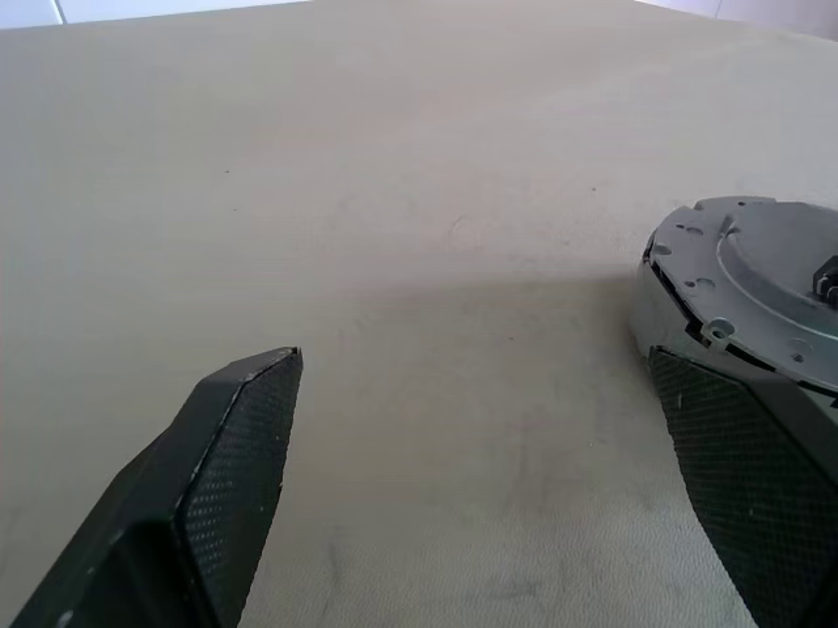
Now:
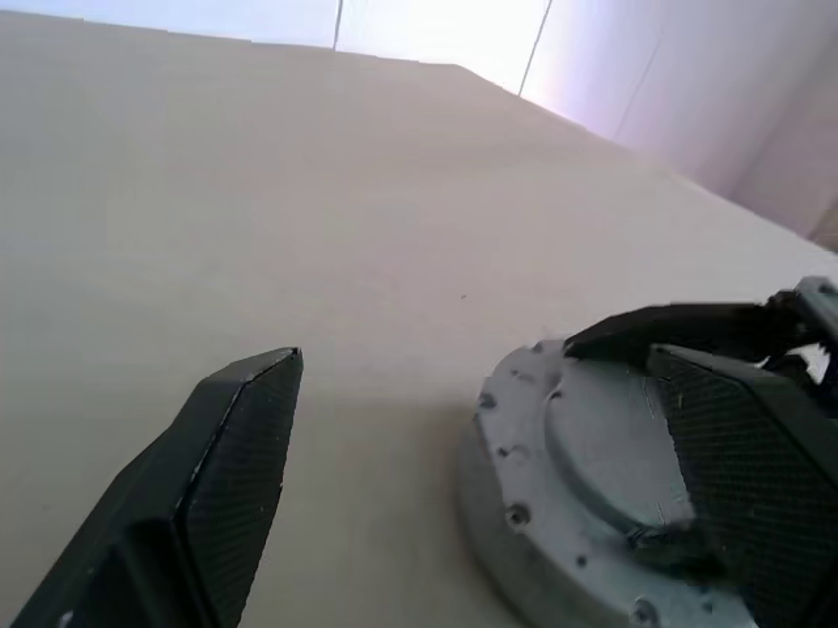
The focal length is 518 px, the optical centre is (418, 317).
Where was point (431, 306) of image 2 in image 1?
[561, 201]
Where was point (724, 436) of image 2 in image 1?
on the gripper
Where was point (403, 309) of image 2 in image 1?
[535, 207]
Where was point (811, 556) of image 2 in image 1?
on the gripper
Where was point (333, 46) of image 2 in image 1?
out of view
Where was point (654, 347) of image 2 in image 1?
on the gripper
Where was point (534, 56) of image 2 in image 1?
out of view
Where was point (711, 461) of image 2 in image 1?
on the gripper
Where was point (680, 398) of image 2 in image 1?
on the gripper
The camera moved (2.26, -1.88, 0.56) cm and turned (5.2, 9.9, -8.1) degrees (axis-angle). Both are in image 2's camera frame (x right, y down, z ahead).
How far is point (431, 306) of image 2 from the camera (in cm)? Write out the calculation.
In image 1: (561, 201)
Lens distortion: small
Without the rotation = (561, 201) rotated by (-5.2, -9.9, 8.1) degrees = (478, 267)
Shift in x = 478 − 431 = 47 px
Pixels from centre = 478 − 418 = 60 px
Depth = (focal length × move right − pixels from centre × move ahead) / shift = (518 × 2.26 − 60 × 0.56) / 47 = (1170.68 − 33.6) / 47 = 1137.08 / 47 = 24.2 cm
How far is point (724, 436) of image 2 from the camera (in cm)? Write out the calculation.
In image 1: it moves with the camera, so can't triangulate
Estimated depth ≈ 7.9 cm
